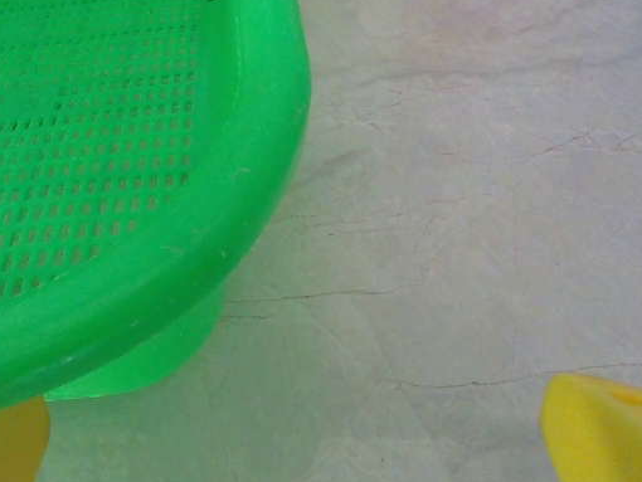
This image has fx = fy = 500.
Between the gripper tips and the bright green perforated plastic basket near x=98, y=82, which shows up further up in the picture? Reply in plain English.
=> The bright green perforated plastic basket near x=98, y=82 is further up in the picture.
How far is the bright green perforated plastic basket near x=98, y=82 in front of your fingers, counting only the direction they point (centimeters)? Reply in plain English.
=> I'd say 19.4 centimeters.
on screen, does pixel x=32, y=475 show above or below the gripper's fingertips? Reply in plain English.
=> Pixel x=32, y=475 appears below the gripper's fingertips in the image.
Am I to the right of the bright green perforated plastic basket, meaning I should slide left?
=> Yes.
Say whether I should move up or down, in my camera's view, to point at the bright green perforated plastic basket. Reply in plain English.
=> Up.
